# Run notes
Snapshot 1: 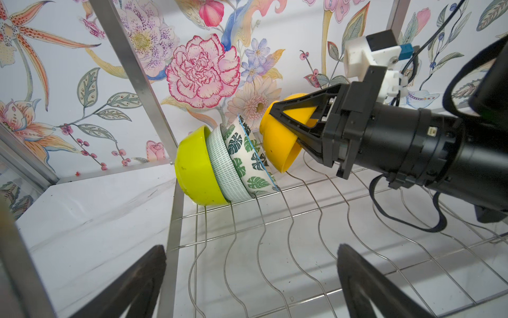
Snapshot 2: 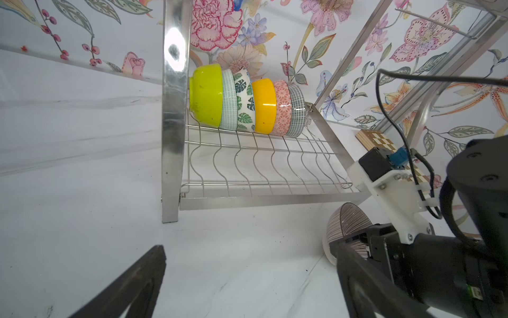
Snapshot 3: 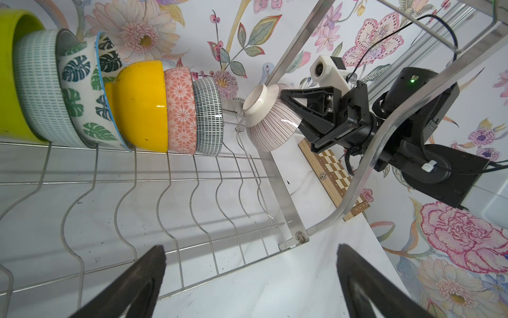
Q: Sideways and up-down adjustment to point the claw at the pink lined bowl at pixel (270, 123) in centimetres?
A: right: 3.0 centimetres; up: 1.1 centimetres
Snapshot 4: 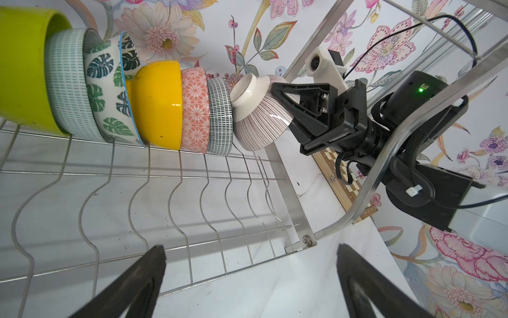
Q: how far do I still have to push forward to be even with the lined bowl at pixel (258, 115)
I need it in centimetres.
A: about 15.7 centimetres
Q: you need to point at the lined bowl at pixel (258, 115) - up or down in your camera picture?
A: up
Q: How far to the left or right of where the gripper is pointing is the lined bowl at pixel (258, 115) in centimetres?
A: right: 1.2 centimetres
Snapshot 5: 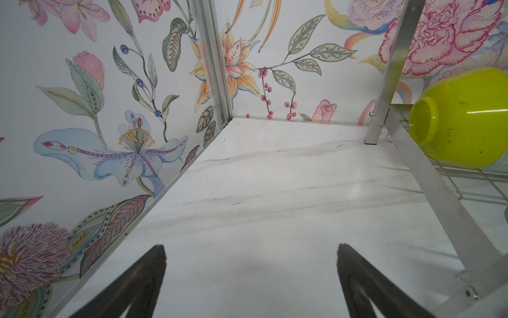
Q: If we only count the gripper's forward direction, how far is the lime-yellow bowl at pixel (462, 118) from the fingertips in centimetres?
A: about 12.8 centimetres
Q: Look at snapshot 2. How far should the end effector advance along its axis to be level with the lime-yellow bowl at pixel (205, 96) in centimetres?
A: about 25.0 centimetres
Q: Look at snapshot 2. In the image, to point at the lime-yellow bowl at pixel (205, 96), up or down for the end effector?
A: up
